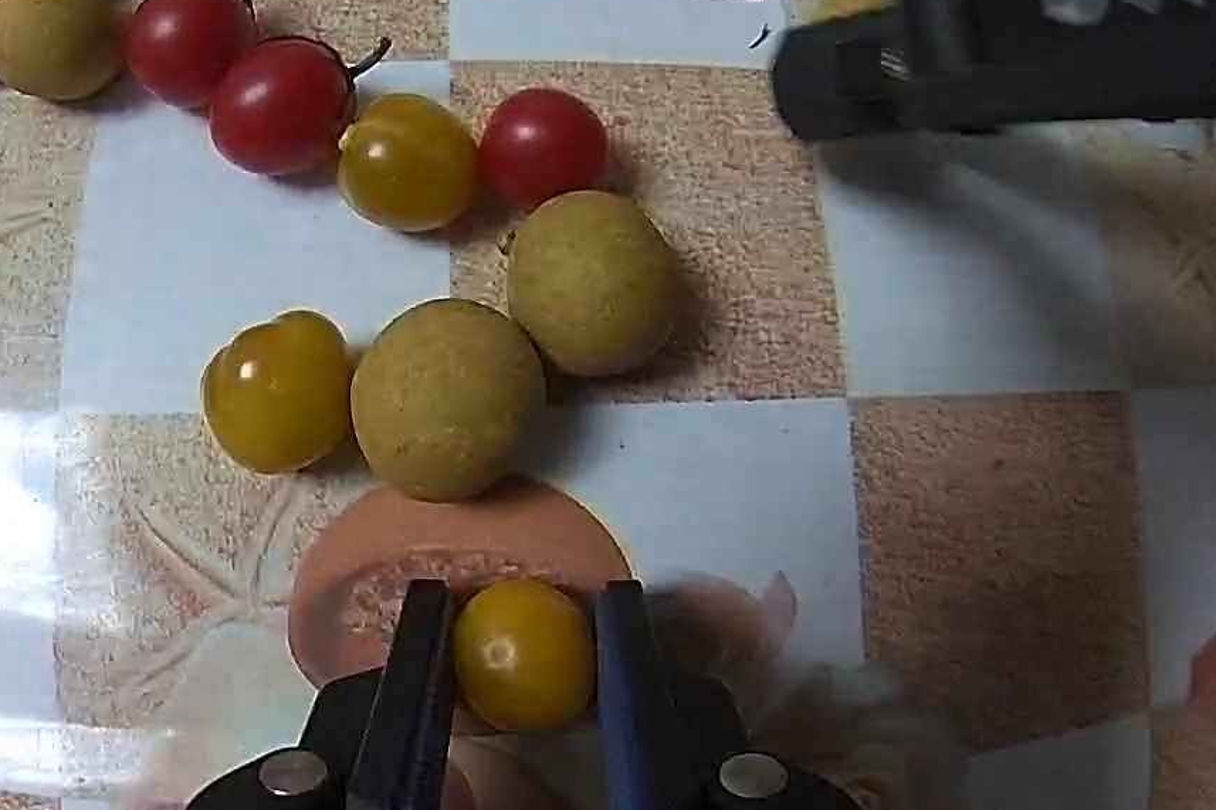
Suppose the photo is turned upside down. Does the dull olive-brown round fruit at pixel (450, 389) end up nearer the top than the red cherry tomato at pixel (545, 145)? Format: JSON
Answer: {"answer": "yes"}
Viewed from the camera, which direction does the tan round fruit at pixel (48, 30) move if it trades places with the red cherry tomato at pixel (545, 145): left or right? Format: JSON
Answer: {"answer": "right"}
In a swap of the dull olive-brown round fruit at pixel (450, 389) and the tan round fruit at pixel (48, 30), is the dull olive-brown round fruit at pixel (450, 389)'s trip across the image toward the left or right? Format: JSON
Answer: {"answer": "left"}
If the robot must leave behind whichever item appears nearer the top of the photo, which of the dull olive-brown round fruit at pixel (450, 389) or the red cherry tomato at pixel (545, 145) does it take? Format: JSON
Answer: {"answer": "the dull olive-brown round fruit"}
